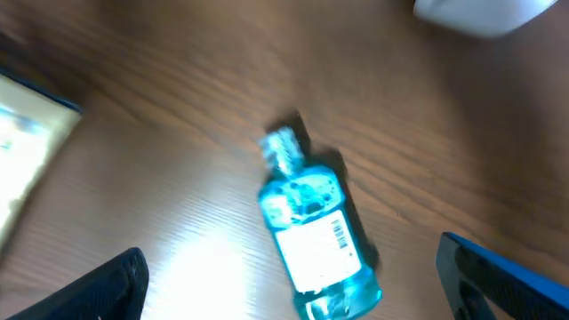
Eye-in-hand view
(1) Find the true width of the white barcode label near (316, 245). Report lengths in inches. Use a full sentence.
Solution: Measured across, the white barcode label near (316, 245) comes to 2.3 inches.
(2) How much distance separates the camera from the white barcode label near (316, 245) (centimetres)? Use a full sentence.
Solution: The estimated depth of the white barcode label near (316, 245) from the camera is 23.7 centimetres.
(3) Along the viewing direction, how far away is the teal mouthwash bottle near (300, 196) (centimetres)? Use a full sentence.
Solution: The teal mouthwash bottle near (300, 196) has a depth from the camera of 23.6 centimetres.
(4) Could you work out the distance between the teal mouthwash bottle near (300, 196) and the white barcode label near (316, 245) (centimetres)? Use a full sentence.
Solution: The straight-line distance between the teal mouthwash bottle near (300, 196) and the white barcode label near (316, 245) is 4.3 centimetres.
